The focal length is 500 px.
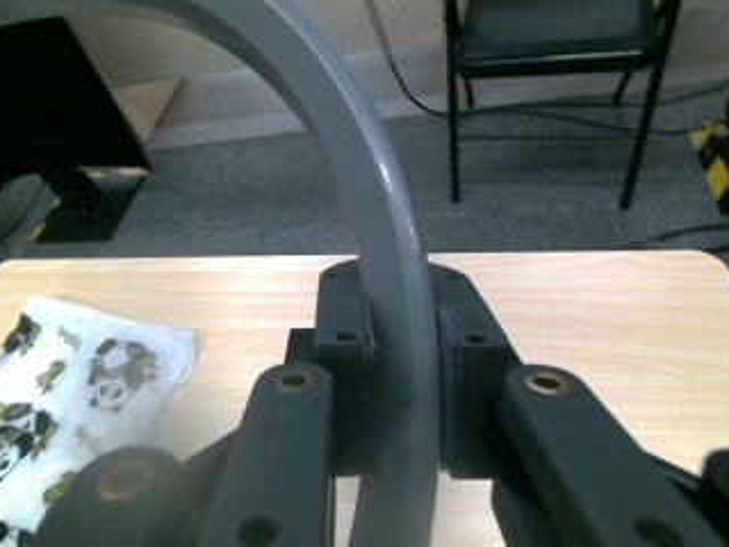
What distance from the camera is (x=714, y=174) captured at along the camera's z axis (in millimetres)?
1254

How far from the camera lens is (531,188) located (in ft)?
4.423

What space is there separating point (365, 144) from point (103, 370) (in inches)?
18.58

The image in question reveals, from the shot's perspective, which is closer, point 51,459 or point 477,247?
point 51,459

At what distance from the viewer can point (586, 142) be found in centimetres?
140.5

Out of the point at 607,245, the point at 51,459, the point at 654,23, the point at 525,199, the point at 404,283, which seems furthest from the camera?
the point at 525,199

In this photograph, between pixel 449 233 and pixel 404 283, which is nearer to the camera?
pixel 404 283

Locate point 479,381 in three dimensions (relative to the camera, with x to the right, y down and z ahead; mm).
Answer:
(18, 17, 79)

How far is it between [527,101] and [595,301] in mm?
1286

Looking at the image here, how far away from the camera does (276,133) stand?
171.8 centimetres

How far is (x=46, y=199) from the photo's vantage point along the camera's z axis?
68.83 inches

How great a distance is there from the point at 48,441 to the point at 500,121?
142.8 centimetres

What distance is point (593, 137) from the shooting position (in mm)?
1410

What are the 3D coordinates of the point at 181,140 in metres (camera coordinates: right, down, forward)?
(-0.686, -0.498, 1.811)

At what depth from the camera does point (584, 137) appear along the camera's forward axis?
1.417 m

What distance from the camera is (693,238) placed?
115.6 centimetres

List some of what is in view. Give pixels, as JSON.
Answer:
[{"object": "ring", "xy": [381, 229]}]

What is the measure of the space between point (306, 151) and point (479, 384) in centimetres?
161.9
